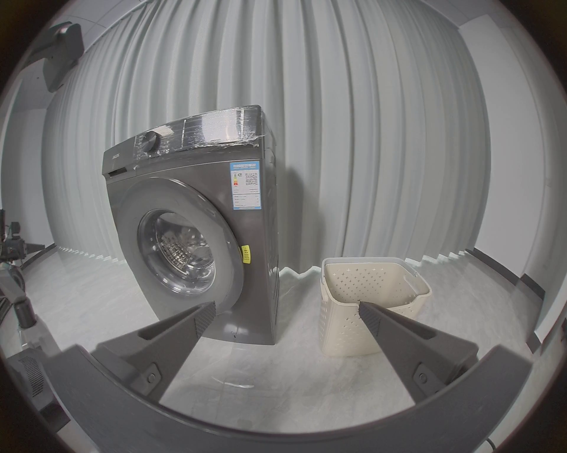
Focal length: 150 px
(1) Compute the depth of the surface at x=292, y=97 in camera coordinates. (in cm) Just the number.
Solution: 68.8
(2) Give the depth of the surface at x=367, y=233 relative to the camera. (in cm) Just the number.
Solution: 96.6
(3) Let me know the depth of the surface at x=340, y=170. (in cm) Just the number.
Solution: 84.5
(4) What's the camera depth reading for the surface at x=330, y=263? (in cm) Just the number.
Solution: 60.5
(5) What margin of depth does the surface at x=164, y=288 have over the surface at x=213, y=242? (in cm) Just the number.
Solution: 8.3
